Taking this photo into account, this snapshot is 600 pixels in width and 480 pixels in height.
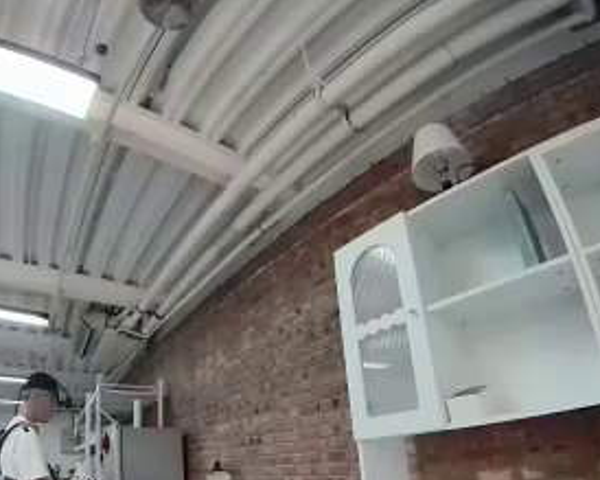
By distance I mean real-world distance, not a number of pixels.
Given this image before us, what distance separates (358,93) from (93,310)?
141.96 inches

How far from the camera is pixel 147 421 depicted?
10.480 ft

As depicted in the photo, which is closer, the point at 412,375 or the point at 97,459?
the point at 412,375

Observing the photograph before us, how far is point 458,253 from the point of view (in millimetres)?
1086

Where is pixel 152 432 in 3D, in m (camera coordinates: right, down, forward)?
(-1.225, 1.401, 2.227)

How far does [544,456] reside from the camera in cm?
63.8

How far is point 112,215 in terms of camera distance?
2.486m

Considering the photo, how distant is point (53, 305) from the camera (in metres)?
3.291

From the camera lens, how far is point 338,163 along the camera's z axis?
171.5 cm

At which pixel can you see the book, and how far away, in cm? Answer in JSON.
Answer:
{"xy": [528, 229], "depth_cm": 74.3}

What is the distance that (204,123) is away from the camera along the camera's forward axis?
1.951 meters

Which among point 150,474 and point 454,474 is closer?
point 454,474

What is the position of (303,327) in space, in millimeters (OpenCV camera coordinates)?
(11, 447, 1696)

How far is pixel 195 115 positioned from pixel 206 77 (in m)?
0.277

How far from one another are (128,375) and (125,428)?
2.579 m

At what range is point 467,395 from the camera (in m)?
0.649

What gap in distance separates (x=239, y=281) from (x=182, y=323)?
1.080m

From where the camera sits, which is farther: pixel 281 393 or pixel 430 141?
pixel 281 393
